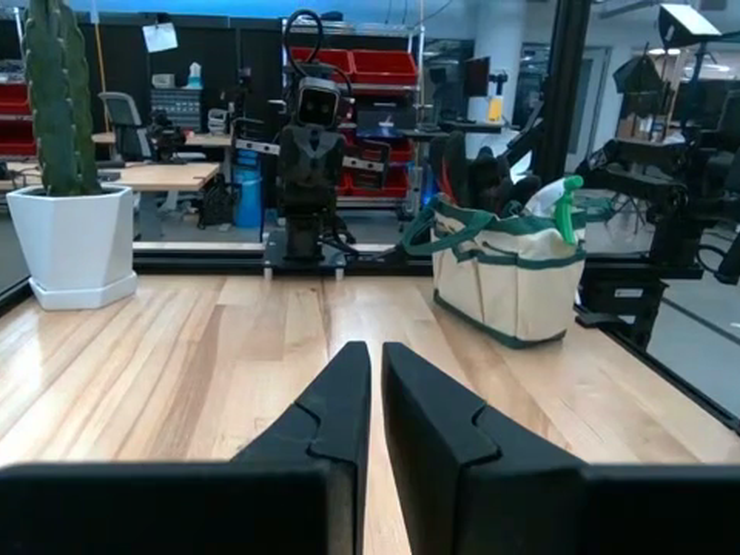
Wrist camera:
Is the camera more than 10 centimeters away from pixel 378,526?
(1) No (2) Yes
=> (2) Yes
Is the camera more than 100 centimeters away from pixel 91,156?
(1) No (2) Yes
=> (1) No
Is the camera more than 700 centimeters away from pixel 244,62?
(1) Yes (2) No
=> (2) No
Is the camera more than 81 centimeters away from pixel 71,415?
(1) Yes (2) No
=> (2) No
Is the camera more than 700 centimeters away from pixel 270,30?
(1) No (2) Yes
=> (1) No
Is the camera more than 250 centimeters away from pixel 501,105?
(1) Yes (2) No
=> (1) Yes
